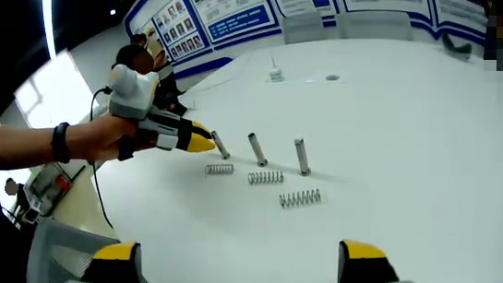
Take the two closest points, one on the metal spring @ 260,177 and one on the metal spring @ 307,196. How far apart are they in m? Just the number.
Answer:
0.030
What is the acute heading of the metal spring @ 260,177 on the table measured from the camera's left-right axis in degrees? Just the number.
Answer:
12
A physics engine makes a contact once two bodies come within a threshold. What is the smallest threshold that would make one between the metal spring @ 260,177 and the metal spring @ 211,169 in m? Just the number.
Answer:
0.037
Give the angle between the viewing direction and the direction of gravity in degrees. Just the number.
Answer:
57
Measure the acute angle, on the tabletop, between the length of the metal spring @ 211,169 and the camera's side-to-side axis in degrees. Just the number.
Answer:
16
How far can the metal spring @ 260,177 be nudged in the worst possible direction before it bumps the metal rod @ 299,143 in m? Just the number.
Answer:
0.025
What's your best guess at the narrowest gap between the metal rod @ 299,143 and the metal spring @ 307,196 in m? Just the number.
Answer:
0.030
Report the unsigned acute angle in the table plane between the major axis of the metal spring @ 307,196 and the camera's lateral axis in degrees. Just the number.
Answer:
6
